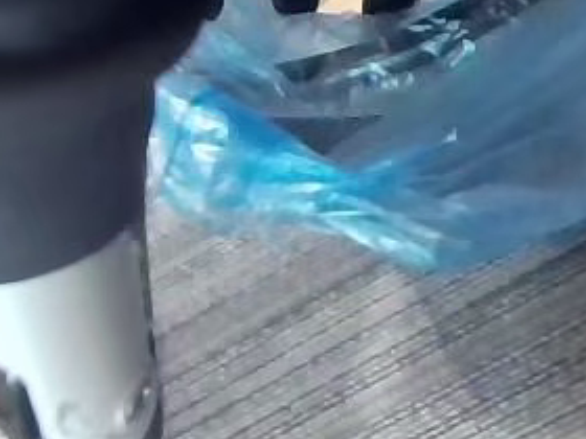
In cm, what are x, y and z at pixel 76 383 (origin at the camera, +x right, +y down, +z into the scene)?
(-3.6, 2.7, 11.4)

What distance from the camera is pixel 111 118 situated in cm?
6.7

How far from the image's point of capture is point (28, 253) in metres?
0.091

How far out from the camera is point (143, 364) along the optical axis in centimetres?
12.2

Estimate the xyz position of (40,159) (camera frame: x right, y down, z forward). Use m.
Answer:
(-0.026, -0.007, 0.069)

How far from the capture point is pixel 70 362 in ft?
0.363

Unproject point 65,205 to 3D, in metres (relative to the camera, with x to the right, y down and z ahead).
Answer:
(-0.028, -0.002, 0.082)

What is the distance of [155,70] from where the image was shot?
6.4cm

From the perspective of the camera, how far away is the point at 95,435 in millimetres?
123

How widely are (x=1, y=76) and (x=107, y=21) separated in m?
0.010

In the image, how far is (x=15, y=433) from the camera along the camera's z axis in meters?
0.117

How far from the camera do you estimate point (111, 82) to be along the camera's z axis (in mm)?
59

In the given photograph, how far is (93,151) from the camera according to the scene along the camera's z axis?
0.233 ft
